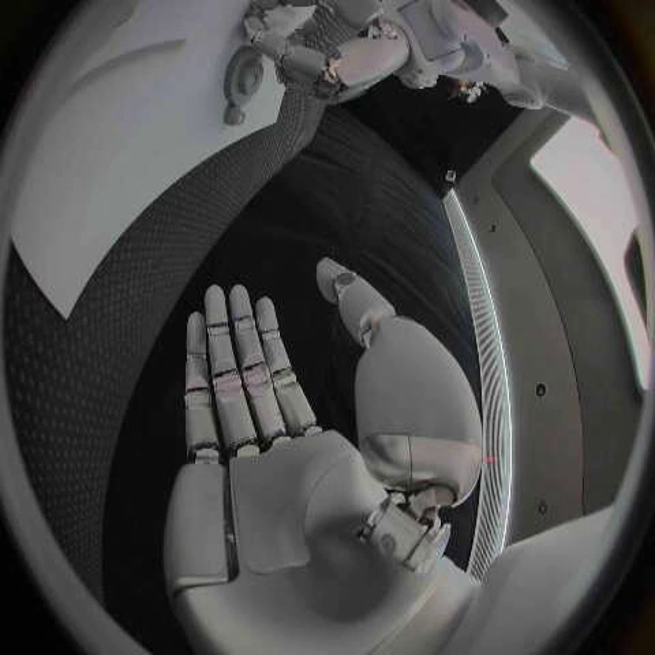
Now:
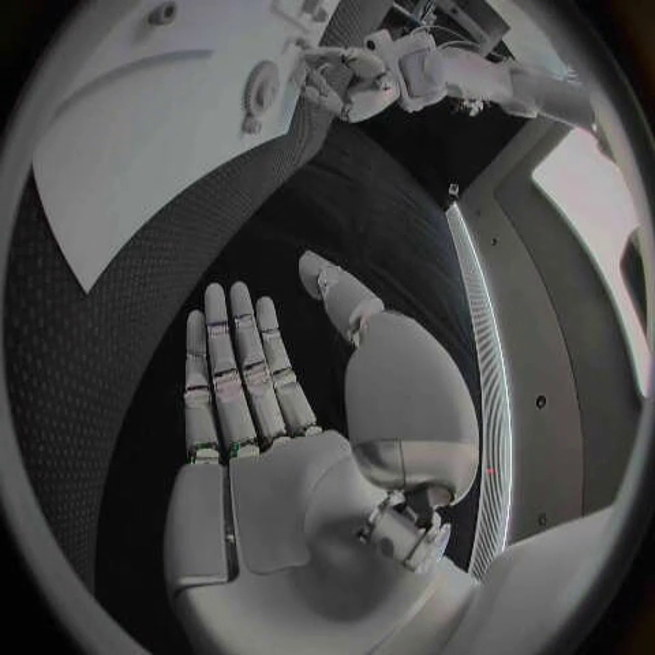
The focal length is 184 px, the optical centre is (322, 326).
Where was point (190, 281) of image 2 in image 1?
[182, 279]
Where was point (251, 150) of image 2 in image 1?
[240, 142]
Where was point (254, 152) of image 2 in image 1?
[243, 143]
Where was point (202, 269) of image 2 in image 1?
[195, 267]
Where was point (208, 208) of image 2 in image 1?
[196, 204]
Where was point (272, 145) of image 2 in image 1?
[262, 135]
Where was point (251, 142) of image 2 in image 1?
[237, 134]
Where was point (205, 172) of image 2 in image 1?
[191, 167]
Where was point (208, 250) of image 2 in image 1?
[198, 247]
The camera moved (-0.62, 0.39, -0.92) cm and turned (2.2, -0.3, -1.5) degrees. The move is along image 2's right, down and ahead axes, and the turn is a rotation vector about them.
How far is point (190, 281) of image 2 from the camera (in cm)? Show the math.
Same point in image 1: (182, 279)
Lens distortion: too large to triangulate
Depth ~ 25.7 cm
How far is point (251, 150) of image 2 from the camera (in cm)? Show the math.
Same point in image 1: (240, 142)
Lens distortion: too large to triangulate
Depth ~ 23.1 cm
